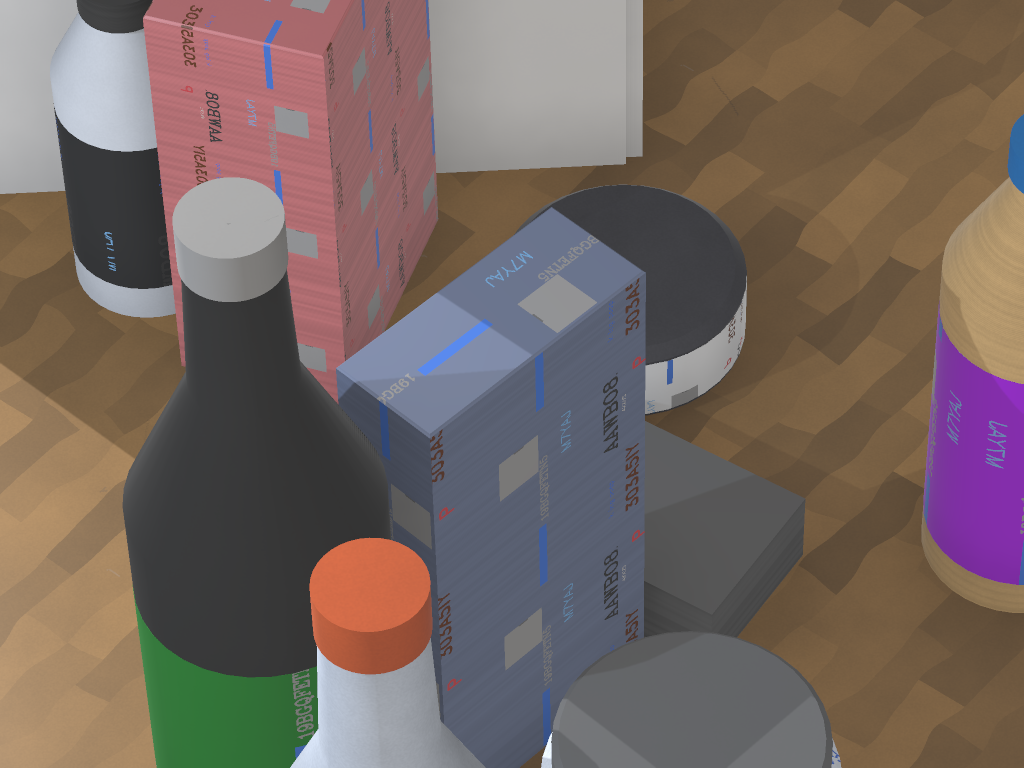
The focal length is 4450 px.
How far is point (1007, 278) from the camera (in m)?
1.373
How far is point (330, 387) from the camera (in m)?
1.536
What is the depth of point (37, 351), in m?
1.561
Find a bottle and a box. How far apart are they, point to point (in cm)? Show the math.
Bottle: pixel (240, 499), depth ≈ 123.4 cm
Box: pixel (517, 473), depth ≈ 133.0 cm
Gap across the image ≈ 7.7 cm
Depth gap = 133.0 - 123.4 = 9.6 cm
Distance = √(gap across the image² + depth gap²) = √(7.7² + 9.6²) = 12.3 cm
